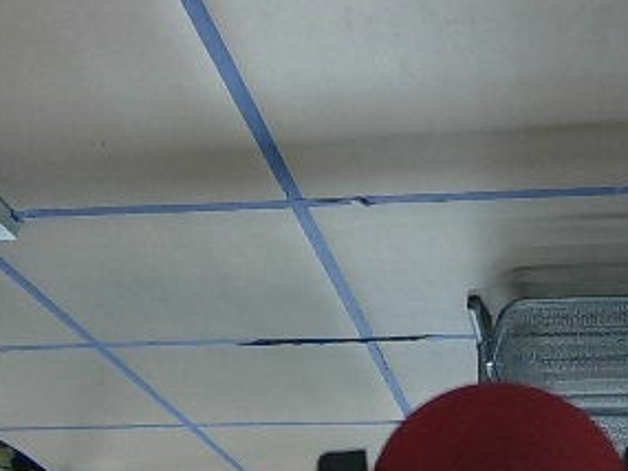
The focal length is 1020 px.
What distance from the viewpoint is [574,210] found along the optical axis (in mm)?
631

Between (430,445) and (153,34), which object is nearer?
(430,445)

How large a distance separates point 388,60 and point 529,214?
185 mm

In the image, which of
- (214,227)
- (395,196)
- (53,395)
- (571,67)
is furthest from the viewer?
(53,395)

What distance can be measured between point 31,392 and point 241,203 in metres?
0.49

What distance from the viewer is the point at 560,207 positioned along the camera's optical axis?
0.63 metres

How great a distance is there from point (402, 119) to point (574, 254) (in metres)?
0.20

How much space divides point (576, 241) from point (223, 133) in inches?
9.78

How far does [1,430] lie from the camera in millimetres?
1190

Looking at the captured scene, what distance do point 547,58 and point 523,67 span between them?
14 millimetres

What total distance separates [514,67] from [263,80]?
130 mm

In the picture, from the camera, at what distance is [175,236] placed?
707 millimetres

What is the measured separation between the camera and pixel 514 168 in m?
0.59

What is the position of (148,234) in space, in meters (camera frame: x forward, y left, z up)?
(0.710, 0.111, 0.002)

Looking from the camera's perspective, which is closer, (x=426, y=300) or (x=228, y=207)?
(x=228, y=207)

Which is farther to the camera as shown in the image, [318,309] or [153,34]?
[318,309]

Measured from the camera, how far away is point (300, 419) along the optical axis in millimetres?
1076

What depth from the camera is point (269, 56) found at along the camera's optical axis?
51.1 centimetres

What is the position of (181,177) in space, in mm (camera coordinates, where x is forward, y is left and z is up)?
(633, 80, 36)

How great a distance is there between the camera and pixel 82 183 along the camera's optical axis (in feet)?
2.14

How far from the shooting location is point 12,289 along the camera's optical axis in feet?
2.67

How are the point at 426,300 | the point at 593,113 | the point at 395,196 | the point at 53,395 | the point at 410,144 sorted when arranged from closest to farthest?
the point at 593,113 → the point at 410,144 → the point at 395,196 → the point at 426,300 → the point at 53,395

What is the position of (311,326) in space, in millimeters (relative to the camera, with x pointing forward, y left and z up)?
(843, 1, -74)
